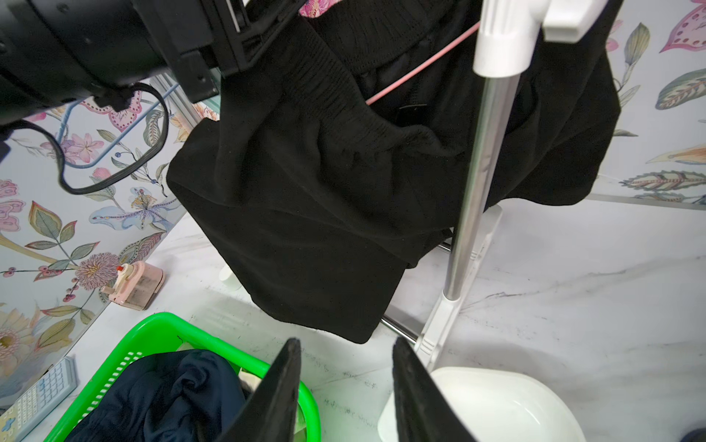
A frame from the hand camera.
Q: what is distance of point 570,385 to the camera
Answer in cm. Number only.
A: 32
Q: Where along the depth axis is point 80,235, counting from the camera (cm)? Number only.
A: 60
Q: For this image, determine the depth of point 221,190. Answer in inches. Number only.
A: 7
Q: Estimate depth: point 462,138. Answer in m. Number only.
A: 0.20
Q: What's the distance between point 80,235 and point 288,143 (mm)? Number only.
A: 739
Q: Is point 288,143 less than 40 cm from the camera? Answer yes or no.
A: Yes.
